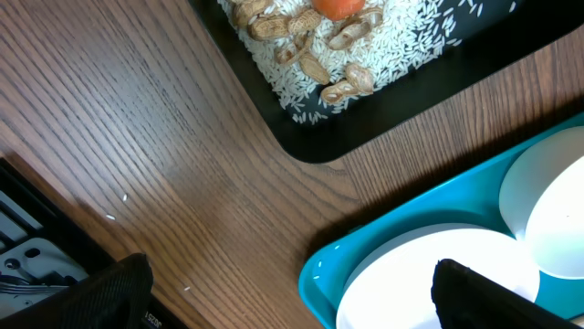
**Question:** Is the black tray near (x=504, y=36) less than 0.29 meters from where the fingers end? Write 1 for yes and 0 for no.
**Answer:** 1

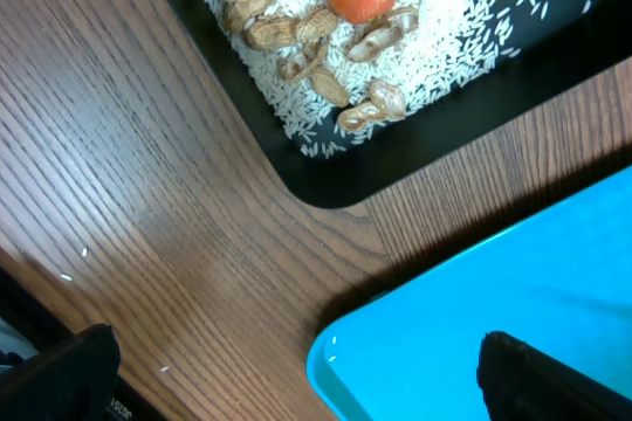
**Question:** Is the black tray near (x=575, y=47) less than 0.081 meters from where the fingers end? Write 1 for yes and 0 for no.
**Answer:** 0

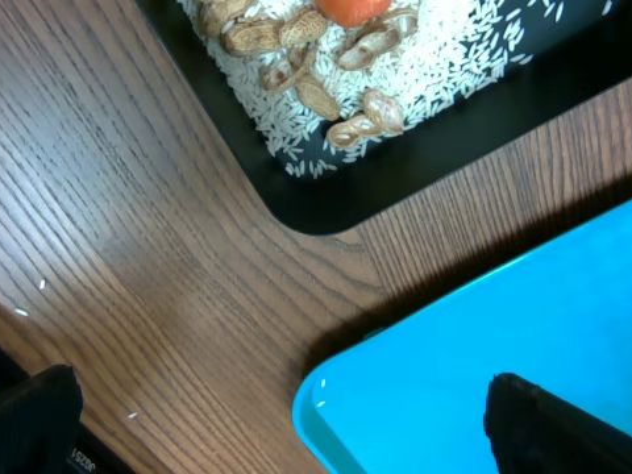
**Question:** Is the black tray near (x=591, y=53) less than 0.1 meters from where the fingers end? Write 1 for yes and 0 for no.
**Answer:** 0

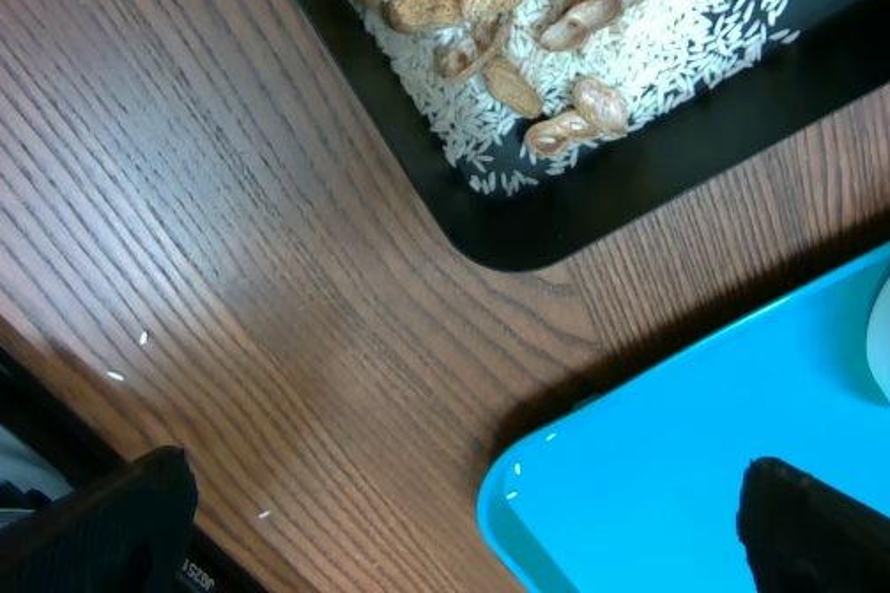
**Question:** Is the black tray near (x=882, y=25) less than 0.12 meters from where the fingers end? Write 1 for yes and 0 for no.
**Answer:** 0

